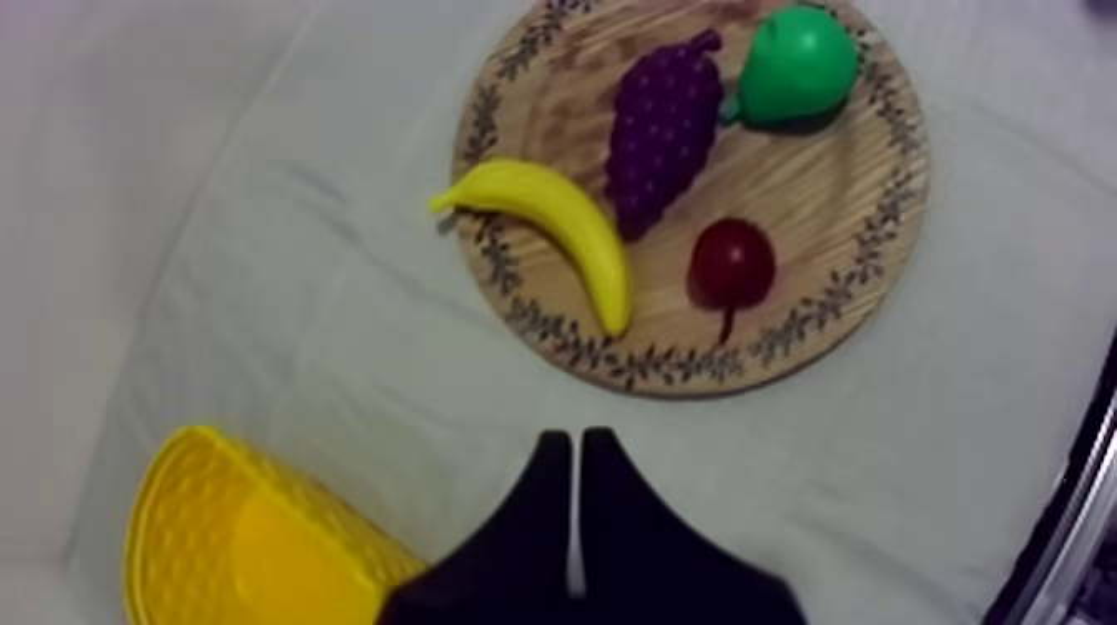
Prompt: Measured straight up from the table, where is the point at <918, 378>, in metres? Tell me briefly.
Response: It's 0.000 m up.

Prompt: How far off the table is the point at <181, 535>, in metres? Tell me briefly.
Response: It's 0.064 m up.

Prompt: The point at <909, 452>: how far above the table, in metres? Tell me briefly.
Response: It's 0.000 m up.

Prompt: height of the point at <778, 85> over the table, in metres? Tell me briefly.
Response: Its height is 0.047 m.

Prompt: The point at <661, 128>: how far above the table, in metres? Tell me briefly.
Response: It's 0.049 m up.

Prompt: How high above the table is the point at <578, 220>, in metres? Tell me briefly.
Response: Its height is 0.040 m.

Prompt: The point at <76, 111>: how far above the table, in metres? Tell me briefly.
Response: Its height is 0.161 m.

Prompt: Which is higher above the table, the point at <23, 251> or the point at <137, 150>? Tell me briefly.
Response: It's the point at <23, 251>.

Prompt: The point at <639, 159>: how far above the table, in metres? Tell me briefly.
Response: It's 0.045 m up.

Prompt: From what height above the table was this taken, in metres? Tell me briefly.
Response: It's 0.401 m up.

